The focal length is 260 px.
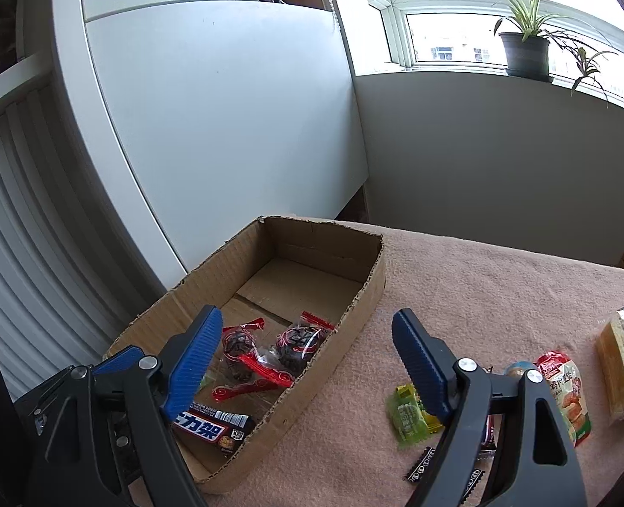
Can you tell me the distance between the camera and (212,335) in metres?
0.10

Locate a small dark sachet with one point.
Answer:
(423,466)

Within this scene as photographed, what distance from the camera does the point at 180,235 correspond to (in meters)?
0.31

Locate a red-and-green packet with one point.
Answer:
(566, 398)

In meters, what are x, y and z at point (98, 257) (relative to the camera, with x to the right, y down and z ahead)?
(-0.326, 0.011, 0.307)

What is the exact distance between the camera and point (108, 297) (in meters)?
0.33

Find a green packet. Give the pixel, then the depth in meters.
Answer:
(406, 415), 0.156 meters

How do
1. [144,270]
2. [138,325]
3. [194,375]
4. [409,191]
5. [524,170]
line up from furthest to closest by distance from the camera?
1. [409,191]
2. [524,170]
3. [144,270]
4. [138,325]
5. [194,375]

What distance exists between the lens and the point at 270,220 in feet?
1.03

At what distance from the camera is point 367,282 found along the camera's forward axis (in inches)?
7.78

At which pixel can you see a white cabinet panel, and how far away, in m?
(227, 132), 0.334 m

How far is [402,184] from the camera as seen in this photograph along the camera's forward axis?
73.5 cm

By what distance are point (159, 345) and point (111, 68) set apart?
30.9 cm

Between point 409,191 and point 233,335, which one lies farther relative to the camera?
point 409,191

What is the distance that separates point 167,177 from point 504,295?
15.69 inches

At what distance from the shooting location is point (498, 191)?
57.5 centimetres

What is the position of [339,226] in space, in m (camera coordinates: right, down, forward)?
(0.027, -0.027, 0.262)

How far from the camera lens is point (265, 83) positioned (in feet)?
1.20

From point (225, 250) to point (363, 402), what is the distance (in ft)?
0.69

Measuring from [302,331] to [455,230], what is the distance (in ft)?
2.28

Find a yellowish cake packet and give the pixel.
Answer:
(622,361)

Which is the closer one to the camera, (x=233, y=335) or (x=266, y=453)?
(x=266, y=453)
